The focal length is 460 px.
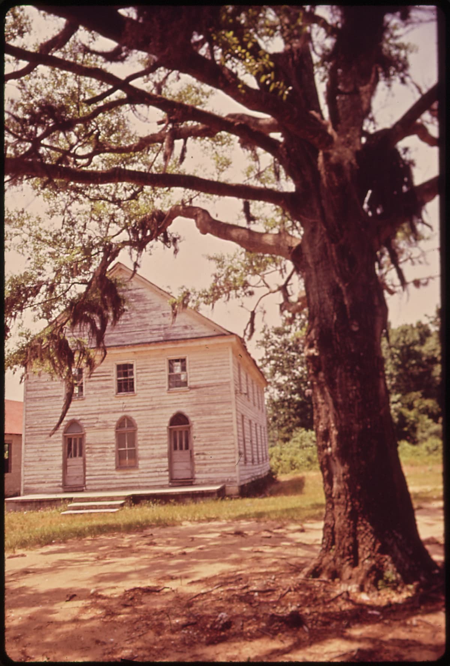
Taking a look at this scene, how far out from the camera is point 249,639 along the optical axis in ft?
10.5

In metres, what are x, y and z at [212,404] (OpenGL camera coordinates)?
(-0.32, -1.90, -12.20)

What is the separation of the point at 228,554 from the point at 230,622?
2.32m

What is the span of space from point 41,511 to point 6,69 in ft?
26.8

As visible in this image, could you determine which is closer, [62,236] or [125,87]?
[125,87]

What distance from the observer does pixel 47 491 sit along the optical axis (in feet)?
34.6

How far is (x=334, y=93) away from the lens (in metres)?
4.40

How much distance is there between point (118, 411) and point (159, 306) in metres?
4.83

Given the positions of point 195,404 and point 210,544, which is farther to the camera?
point 195,404

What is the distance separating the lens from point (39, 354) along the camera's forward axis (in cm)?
612

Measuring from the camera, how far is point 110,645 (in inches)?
132

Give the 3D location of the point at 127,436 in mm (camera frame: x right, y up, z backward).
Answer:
(-2569, -2732, -12039)

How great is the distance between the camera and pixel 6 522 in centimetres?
870

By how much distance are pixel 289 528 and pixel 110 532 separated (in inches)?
138

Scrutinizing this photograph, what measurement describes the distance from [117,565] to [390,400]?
155 inches

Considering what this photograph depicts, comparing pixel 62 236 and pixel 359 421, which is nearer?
pixel 359 421

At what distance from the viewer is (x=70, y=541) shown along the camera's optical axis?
774 centimetres

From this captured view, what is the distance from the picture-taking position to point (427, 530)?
3.62 metres

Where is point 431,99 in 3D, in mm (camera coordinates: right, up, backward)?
(1720, 1941, -3814)

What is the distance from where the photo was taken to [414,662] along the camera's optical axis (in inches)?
112

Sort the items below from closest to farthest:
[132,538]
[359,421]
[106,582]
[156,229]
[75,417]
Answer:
1. [359,421]
2. [106,582]
3. [156,229]
4. [132,538]
5. [75,417]

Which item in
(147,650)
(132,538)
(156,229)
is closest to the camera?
(147,650)

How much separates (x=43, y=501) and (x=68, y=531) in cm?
173
